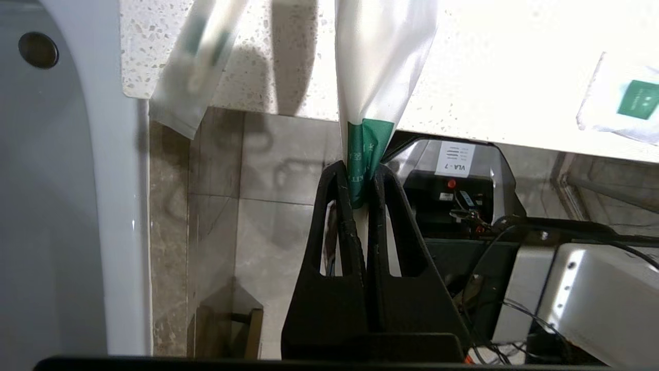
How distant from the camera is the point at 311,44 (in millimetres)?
255

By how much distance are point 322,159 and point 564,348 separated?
0.844 metres

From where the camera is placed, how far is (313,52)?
0.844 ft

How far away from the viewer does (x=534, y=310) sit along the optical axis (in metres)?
0.442

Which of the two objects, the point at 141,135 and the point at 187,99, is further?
the point at 141,135

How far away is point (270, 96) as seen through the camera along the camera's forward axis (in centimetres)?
26.3

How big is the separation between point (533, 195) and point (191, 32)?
57.55 inches

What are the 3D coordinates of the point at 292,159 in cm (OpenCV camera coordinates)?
(-13.5, -10.4, 114.9)

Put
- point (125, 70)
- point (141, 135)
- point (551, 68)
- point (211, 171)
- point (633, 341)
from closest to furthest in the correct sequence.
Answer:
point (125, 70)
point (551, 68)
point (633, 341)
point (141, 135)
point (211, 171)

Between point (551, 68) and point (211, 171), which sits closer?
point (551, 68)

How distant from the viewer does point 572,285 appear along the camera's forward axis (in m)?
0.445

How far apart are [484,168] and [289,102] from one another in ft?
3.279

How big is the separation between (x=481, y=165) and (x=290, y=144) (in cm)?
63.7

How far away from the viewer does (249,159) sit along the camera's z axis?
1131 millimetres

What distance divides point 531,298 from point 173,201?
21.02 inches

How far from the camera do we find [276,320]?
130.8cm

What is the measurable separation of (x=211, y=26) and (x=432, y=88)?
0.178 meters

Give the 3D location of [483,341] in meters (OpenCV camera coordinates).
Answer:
(0.205, 0.206, 0.453)

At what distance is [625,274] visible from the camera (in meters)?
0.384

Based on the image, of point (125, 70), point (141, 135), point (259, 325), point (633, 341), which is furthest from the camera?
point (259, 325)

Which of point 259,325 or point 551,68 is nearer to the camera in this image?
point 551,68

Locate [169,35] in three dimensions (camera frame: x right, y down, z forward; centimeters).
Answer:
(-11.9, -11.2, 24.2)

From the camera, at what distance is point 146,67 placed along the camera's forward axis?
24.7 cm
